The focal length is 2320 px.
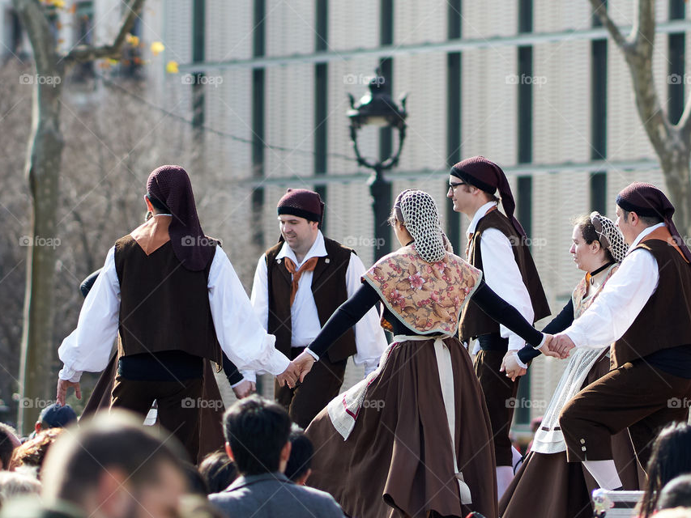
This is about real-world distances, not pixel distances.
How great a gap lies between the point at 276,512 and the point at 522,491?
4.92 m

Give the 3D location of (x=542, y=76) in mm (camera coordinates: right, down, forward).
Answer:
(4277, -3969, 50464)

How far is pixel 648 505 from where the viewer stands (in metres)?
7.67

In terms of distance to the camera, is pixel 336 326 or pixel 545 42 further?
pixel 545 42

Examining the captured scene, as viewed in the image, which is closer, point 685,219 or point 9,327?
point 685,219

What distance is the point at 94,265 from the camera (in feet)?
138

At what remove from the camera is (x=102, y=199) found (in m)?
42.8

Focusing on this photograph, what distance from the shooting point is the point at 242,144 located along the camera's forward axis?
55.1m

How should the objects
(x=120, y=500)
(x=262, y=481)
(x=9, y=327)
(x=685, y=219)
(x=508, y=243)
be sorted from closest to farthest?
(x=120, y=500) < (x=262, y=481) < (x=508, y=243) < (x=685, y=219) < (x=9, y=327)

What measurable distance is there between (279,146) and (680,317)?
1778 inches

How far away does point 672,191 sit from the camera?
2479 cm

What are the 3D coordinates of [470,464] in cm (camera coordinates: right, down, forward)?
(61, 101, 1134)

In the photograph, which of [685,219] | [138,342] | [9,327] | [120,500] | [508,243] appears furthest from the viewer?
[9,327]

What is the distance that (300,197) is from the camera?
48.4ft

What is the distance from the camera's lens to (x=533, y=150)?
5034 cm

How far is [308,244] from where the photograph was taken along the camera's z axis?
584 inches

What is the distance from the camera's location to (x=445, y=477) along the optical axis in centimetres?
1102

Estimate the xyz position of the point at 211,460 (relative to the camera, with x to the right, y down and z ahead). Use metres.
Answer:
(-0.54, 0.81, 9.33)

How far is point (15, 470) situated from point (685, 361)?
11.6 feet

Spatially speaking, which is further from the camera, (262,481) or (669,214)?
(669,214)

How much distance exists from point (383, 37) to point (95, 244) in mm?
13353

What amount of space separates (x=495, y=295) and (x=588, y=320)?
2.15 ft

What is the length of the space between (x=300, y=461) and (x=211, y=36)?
49247 mm
